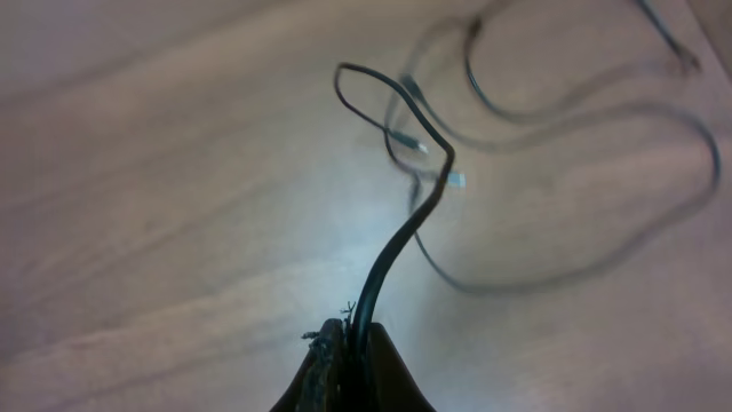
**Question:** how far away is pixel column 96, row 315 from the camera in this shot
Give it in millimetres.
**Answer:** 494 millimetres

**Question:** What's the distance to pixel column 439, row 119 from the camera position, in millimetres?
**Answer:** 491 millimetres

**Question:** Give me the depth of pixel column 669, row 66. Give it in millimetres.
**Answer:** 472 millimetres

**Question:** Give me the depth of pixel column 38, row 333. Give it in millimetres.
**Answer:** 498 millimetres

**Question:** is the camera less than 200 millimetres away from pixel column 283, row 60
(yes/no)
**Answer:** No

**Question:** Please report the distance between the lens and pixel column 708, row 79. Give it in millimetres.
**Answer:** 465 millimetres

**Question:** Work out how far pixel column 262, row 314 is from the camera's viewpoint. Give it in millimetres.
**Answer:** 473 millimetres

